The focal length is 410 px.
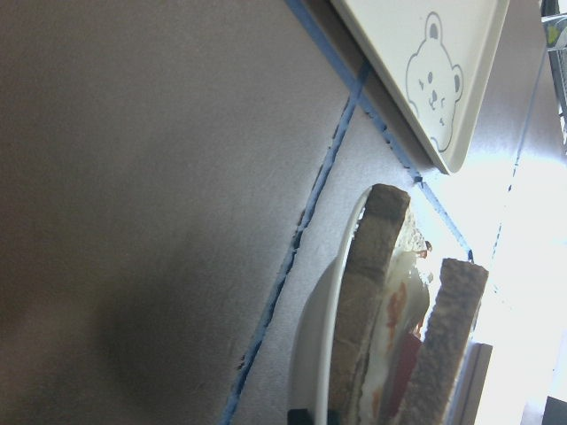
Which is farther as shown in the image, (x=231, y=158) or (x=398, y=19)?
(x=398, y=19)

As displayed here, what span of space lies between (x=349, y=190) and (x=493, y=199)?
0.36 meters

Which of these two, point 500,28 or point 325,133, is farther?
point 500,28

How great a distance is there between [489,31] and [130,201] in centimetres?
47.1

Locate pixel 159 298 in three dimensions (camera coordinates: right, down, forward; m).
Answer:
(-0.059, 0.040, 0.198)

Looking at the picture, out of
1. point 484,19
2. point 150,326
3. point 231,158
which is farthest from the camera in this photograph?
point 484,19

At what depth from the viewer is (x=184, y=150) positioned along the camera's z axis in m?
0.20

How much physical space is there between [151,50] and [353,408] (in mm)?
164

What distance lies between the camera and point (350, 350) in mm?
145

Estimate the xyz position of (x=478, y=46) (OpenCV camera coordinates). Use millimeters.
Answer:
(218, -189, 460)

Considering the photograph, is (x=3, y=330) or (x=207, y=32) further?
(x=207, y=32)

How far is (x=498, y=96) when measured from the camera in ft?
1.76

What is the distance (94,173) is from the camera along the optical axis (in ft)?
0.55

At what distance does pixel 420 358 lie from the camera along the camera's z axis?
0.478ft

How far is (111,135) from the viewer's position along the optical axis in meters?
0.17

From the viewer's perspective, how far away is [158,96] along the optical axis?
184mm

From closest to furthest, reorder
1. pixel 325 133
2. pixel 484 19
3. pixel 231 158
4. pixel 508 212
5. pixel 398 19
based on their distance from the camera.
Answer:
pixel 231 158 < pixel 325 133 < pixel 398 19 < pixel 484 19 < pixel 508 212

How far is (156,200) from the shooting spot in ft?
0.62

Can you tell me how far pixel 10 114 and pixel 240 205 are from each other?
0.12m

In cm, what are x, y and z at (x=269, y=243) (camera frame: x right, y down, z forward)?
(-0.9, 1.8, 25.0)

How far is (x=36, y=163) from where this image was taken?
0.15 m

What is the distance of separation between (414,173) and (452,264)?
240mm

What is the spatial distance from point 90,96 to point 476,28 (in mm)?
433
